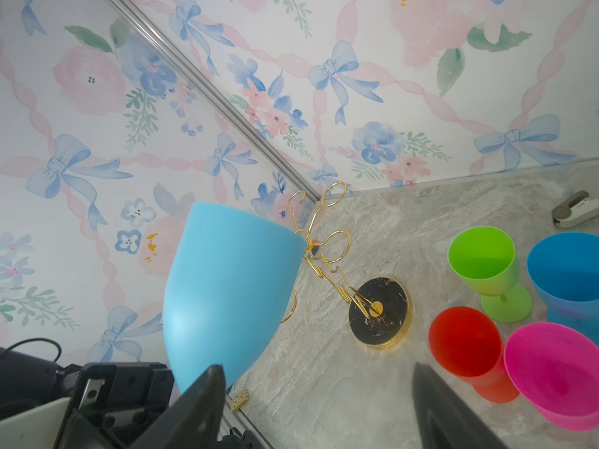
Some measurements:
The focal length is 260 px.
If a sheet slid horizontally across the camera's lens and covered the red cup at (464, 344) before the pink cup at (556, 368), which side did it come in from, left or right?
left
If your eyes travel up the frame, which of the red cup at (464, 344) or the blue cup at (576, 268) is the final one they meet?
the blue cup
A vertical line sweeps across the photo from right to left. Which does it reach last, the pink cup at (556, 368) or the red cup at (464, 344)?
the red cup
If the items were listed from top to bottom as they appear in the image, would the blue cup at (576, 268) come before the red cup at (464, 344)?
yes
